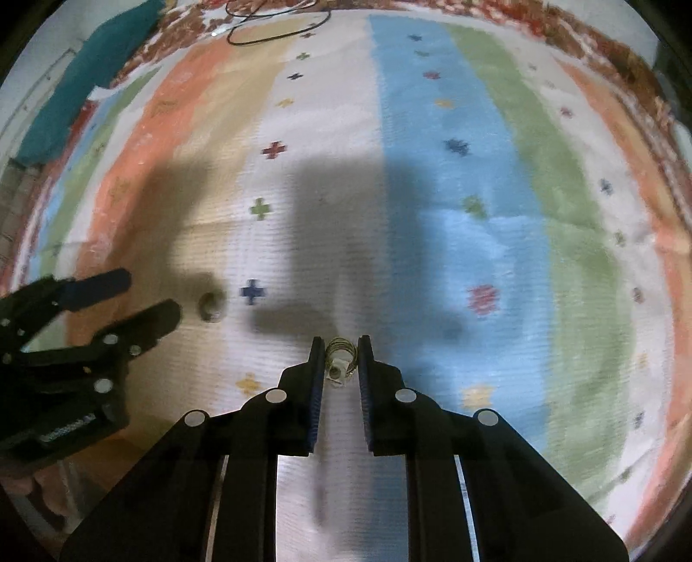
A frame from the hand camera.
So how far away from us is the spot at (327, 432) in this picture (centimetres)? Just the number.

12.8

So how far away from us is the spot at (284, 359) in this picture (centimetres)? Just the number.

14.1

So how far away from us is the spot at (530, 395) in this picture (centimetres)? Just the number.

12.2

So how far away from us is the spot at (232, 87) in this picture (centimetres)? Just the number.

21.4

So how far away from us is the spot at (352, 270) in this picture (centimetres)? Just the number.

14.8

